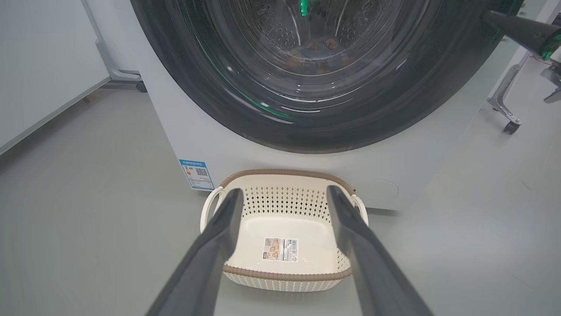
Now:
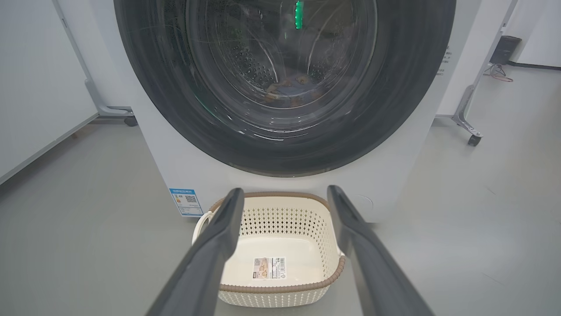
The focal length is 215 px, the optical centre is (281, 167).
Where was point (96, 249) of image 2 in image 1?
[106, 217]
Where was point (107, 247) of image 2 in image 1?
[116, 215]
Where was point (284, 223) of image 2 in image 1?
[298, 203]
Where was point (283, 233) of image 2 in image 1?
[297, 214]
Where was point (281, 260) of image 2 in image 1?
[293, 242]
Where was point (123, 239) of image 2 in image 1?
[133, 209]
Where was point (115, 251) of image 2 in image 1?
[125, 220]
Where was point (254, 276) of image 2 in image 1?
[264, 257]
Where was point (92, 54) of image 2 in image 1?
[103, 12]
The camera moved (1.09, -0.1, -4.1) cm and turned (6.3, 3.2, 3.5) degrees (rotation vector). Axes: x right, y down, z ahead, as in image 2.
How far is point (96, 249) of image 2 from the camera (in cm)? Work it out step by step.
Match in image 1: (106, 217)
Lens distortion: too large to triangulate
Depth: about 47.5 cm
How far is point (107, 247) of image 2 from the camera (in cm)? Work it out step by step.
Match in image 1: (116, 215)
Lens distortion: too large to triangulate
Depth: about 48.4 cm
